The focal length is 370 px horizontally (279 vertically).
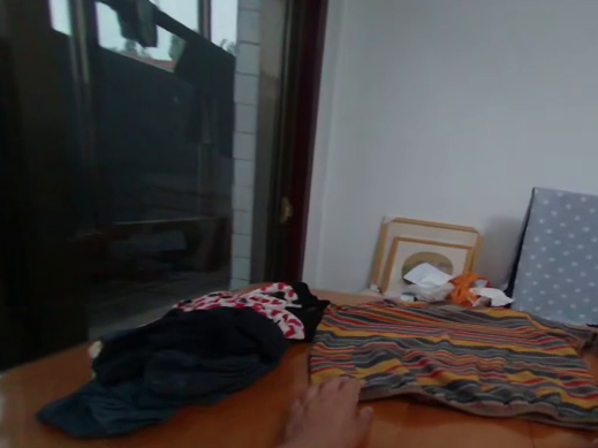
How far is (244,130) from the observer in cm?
174.8

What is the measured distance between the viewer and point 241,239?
1882 millimetres

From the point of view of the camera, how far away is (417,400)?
48.1 cm

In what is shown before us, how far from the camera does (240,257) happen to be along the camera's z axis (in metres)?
1.919

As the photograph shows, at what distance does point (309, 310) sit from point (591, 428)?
0.631 m

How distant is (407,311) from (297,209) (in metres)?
0.964

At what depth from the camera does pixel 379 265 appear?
6.095 ft

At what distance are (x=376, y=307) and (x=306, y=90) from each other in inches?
45.80

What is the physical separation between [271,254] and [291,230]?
0.581 ft

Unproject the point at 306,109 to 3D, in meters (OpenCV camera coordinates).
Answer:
(0.049, -0.571, 1.613)

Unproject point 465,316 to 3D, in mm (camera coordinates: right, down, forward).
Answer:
(389, 300, 827)

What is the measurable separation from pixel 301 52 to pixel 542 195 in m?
1.085

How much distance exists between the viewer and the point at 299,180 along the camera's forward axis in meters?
1.683

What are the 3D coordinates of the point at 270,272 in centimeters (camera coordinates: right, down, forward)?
(-11.8, 29.0, 179.4)

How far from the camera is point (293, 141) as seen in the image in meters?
1.626

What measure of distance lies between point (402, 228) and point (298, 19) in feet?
3.447

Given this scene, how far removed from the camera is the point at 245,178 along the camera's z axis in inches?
69.75

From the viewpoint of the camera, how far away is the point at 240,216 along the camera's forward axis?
1842 mm
